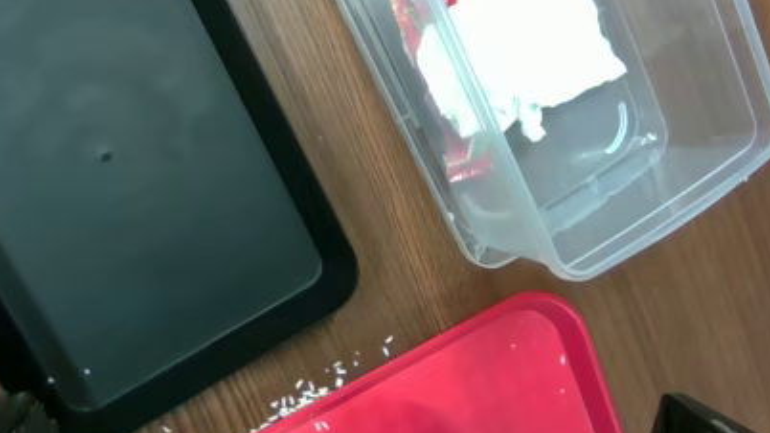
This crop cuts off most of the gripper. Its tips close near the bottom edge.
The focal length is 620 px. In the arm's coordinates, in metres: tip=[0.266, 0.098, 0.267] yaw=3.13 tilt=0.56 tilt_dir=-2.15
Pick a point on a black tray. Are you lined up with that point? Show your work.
Black tray: pixel (4, 23)
Going straight down, the gripper lands at: (195, 265)
Gap right in the picture ≈ -0.101 m
Gap up in the picture ≈ 0.130 m
Picture right, in the arm's axes = (cos(yaw), sin(yaw)) = (cos(3.13), sin(3.13)) = (-1.000, 0.012)
Picture up, in the arm's axes = (-sin(yaw), cos(yaw)) = (-0.012, -1.000)
Move = gap right × picture right + gap up × picture up = -0.101 × (-1.000, 0.012) + 0.130 × (-0.012, -1.000) = (0.099, -0.131) m
Goal = tip + move = (0.266, 0.098) + (0.099, -0.131) = (0.365, -0.033) m
Length of the move = √(0.099² + (-0.131)²) = 0.164 m
Lined up (within 0.02 m)? 0.164 ≥ 0.02, so no
